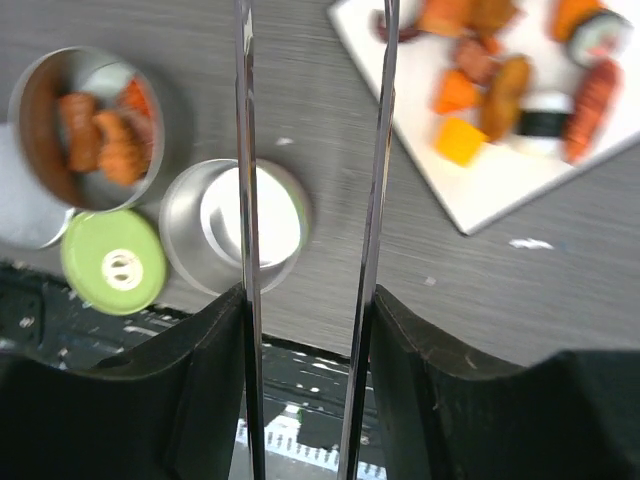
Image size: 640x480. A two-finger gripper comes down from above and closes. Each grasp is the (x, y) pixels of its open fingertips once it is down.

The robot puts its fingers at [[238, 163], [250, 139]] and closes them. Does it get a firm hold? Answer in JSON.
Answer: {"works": false, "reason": "off_balance"}

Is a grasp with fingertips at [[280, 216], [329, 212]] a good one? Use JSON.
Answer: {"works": true}

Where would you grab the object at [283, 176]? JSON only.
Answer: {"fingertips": [[273, 190], [297, 167]]}

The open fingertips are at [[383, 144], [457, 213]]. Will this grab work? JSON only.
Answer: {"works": false, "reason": "misses"}

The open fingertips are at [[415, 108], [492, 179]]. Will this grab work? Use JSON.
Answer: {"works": true}

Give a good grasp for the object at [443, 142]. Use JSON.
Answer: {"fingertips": [[425, 124], [485, 161]]}

